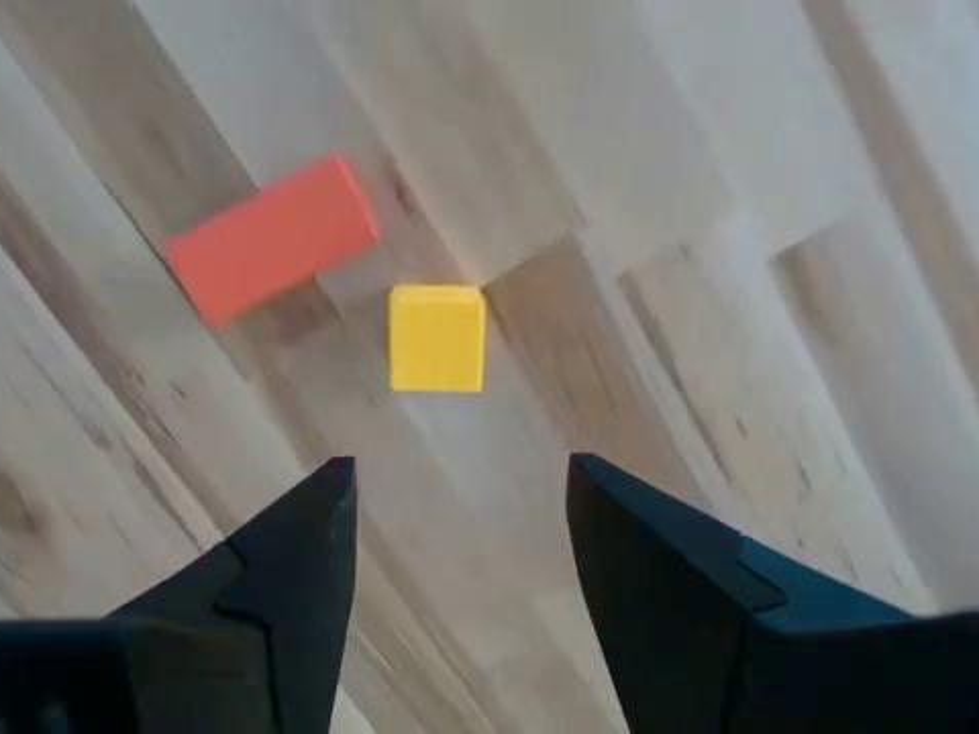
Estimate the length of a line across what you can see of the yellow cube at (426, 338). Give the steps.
True size ≈ 3.1 cm
Edge pixels: (386, 338), (486, 338)
Apparent size = 486 - 386 = 100 px
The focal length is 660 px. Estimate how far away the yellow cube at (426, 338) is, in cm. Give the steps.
Distance from the camera = focal length * true size / apparent size = 660 * 3.1 / 100 = 20.5 cm
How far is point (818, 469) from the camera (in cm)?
24.7
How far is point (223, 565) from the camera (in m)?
0.07
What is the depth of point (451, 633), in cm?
26.9
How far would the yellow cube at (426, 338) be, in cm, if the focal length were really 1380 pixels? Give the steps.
Distance from the camera = focal length * true size / apparent size = 1380 * 3.1 / 100 = 42.8 cm
